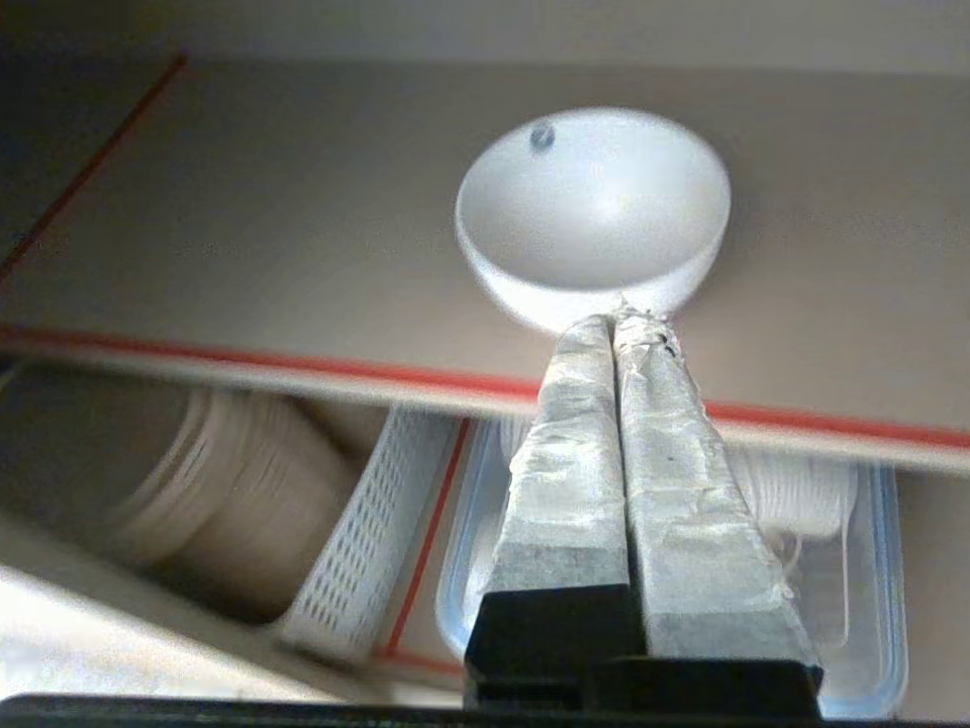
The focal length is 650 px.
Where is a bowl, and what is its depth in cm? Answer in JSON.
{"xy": [593, 193], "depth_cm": 34.5}
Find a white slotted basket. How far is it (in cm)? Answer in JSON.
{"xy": [328, 623], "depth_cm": 49.8}
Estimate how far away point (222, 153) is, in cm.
42.9
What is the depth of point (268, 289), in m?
0.353
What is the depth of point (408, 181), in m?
0.394
